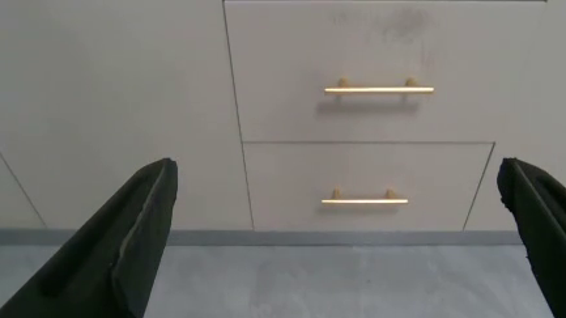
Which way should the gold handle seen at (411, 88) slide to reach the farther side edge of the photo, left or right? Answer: left
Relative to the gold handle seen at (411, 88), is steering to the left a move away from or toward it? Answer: away from
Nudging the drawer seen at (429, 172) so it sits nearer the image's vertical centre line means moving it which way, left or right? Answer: left
